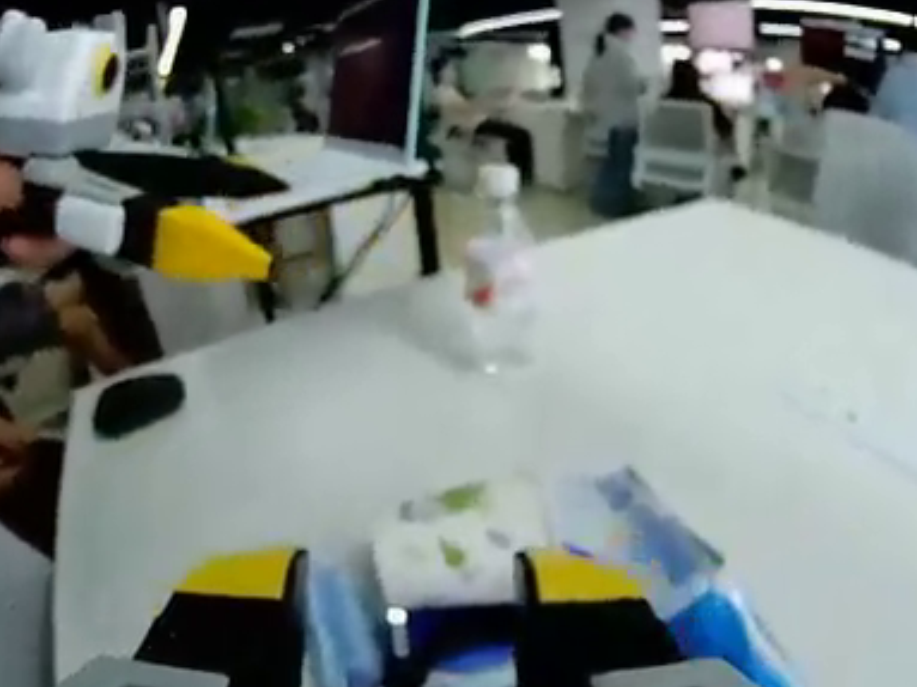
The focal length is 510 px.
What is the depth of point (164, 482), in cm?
35.4
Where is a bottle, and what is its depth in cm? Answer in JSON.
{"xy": [499, 259], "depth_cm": 39.2}
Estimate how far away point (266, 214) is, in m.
0.529
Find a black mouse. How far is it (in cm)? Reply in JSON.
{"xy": [135, 403], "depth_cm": 42.7}
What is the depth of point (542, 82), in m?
4.684
